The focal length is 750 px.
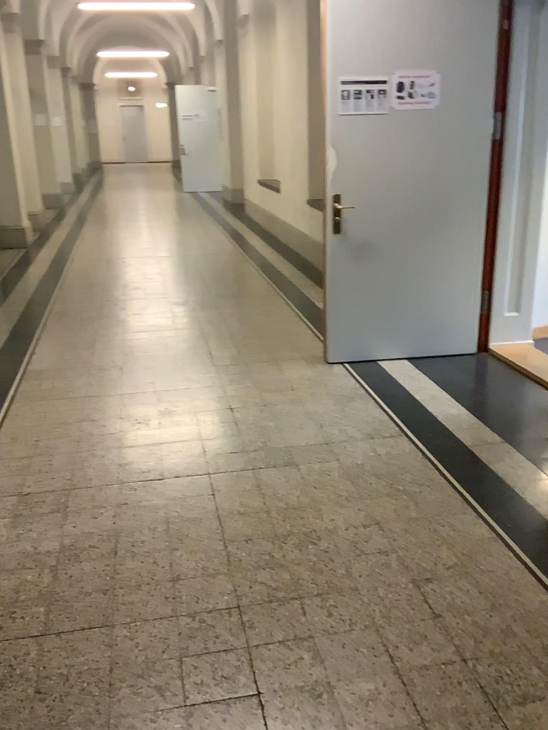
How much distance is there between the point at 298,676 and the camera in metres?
2.11

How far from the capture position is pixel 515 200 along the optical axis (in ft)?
15.7

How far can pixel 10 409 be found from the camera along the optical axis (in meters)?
4.21

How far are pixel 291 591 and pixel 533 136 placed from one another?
3432 millimetres

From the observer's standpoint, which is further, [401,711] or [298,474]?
[298,474]

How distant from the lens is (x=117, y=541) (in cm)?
284

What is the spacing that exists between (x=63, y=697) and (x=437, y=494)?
5.56ft

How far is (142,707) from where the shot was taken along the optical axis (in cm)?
201

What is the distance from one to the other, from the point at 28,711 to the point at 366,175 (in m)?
3.48

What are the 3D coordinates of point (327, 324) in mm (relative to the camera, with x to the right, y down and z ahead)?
(339, -257, 4806)

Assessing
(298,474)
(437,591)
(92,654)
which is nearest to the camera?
(92,654)

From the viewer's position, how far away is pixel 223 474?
3.39m

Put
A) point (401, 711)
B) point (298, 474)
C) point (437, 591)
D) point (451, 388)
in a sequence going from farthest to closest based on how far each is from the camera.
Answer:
1. point (451, 388)
2. point (298, 474)
3. point (437, 591)
4. point (401, 711)

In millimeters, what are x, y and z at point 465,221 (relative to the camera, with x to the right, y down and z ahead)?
(1203, -899, 4713)

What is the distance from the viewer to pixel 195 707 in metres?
2.01

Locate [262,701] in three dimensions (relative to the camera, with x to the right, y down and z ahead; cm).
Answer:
(-3, 91, 202)

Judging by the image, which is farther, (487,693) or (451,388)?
(451,388)

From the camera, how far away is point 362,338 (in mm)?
4868

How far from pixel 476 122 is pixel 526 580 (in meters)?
3.01

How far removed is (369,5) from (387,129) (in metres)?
0.68

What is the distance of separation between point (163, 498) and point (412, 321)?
233cm

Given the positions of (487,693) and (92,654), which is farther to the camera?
(92,654)

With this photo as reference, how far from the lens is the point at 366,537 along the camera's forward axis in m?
2.83
